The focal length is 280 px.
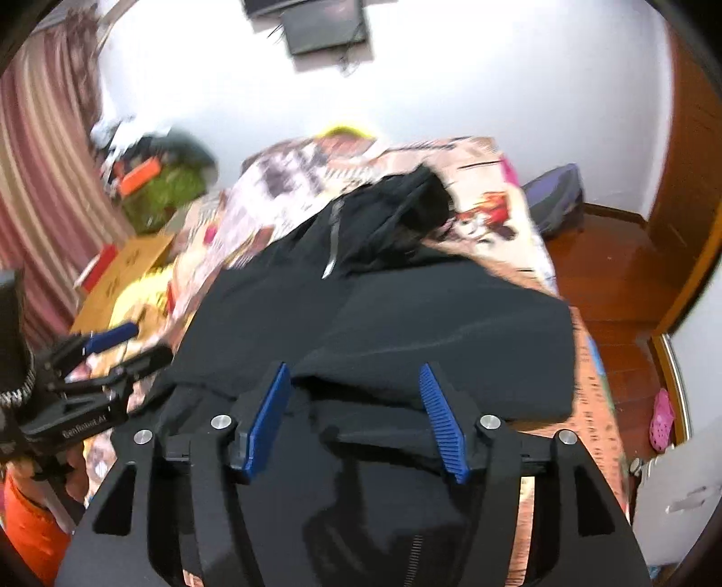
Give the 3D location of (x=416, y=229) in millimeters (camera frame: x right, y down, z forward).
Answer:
(82, -88, 340)

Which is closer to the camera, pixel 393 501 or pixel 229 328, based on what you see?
pixel 393 501

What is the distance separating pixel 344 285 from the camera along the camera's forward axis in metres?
0.360

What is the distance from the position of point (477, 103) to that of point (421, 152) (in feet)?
2.741

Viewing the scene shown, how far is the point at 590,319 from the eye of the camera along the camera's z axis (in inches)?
32.68

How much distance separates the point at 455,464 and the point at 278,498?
172 mm

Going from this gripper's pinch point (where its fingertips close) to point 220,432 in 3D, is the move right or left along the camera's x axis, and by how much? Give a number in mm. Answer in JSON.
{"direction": "left", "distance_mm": 40}

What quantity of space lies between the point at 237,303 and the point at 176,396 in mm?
170

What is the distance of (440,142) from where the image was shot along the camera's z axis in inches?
26.35

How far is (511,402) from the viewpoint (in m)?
0.184

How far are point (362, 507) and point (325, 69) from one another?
1563 millimetres

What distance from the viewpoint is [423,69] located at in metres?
0.962

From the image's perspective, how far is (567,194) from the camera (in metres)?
0.981

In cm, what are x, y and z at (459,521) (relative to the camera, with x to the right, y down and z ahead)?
(7.0, 14.5, 12.8)

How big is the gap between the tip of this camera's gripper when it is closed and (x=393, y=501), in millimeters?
107

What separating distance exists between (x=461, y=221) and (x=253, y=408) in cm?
56.3

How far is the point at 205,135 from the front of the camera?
4.395 ft

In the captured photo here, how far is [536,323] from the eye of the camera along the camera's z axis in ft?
0.737

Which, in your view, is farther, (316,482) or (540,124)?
(540,124)

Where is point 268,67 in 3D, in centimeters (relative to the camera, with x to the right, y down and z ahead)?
(-43.7, -120.8, 102.4)

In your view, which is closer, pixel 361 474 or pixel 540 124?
pixel 361 474

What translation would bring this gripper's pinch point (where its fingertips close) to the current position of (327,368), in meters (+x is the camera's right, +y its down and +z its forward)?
(-0.017, 0.009, 0.049)

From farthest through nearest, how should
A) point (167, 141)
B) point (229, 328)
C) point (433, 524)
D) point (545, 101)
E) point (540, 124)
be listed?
point (167, 141)
point (540, 124)
point (545, 101)
point (229, 328)
point (433, 524)

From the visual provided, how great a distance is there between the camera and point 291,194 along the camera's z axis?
0.647 meters

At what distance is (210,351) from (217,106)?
5.194 feet

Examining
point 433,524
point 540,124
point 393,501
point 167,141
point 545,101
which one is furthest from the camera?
point 167,141

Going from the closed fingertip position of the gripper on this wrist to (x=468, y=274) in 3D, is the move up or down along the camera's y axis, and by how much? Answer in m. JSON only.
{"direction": "up", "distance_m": 0.065}
